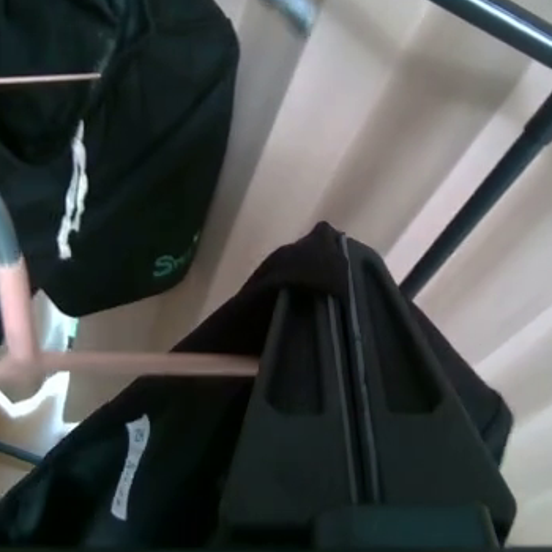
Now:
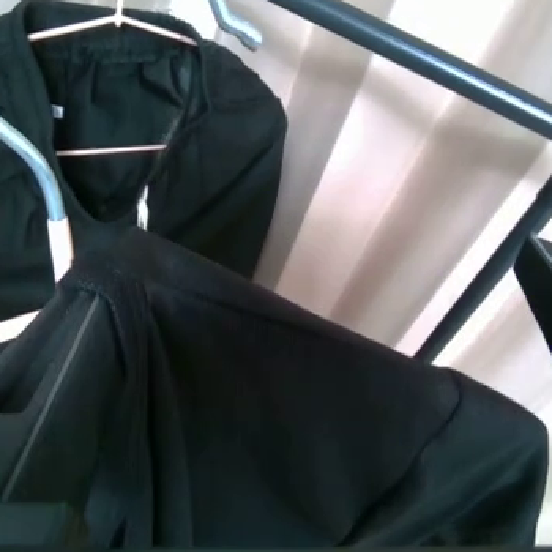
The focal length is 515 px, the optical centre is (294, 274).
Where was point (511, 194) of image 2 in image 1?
[484, 131]
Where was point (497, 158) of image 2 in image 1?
[468, 91]
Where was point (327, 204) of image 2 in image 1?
[284, 142]
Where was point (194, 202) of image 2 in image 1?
[137, 141]
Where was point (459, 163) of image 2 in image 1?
[428, 95]
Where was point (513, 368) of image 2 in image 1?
[472, 309]
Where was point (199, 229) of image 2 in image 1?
[144, 172]
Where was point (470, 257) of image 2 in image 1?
[437, 198]
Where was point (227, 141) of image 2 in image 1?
[173, 69]
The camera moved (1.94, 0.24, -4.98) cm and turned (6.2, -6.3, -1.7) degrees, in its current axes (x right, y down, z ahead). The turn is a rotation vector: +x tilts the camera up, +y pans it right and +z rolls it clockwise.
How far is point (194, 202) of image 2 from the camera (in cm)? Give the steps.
In image 1: (137, 141)
Lens distortion: small
Without the rotation = (137, 141) rotated by (-6.2, 6.3, 1.7) degrees = (203, 198)
Parallax in x = 203 − 194 = 9 px, too small to triangulate
Depth ≈ 65.1 cm
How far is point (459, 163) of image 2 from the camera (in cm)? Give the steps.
In image 1: (428, 95)
Lens distortion: small
Without the rotation = (428, 95) rotated by (-6.2, 6.3, 1.7) degrees = (490, 155)
Parallax in x = 490 − 459 = 31 px
Pixels from centre = 490 − 294 = 196 px
Depth = (focal length × move right − pixels from centre × move ahead) / parallax = (515 × 1.94 − 196 × (-4.98)) / 31 = (999.1 − (-976.08)) / 31 = 1975.18 / 31 = 63.7 cm
